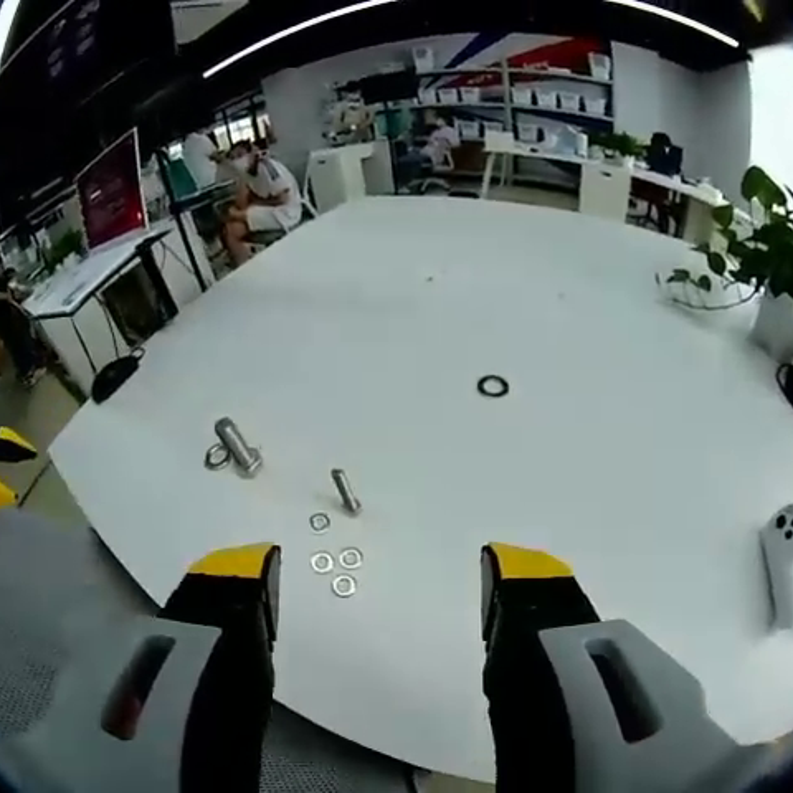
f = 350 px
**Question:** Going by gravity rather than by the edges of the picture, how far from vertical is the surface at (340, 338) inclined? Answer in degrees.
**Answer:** 90

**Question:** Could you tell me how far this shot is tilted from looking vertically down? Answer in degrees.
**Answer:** 45

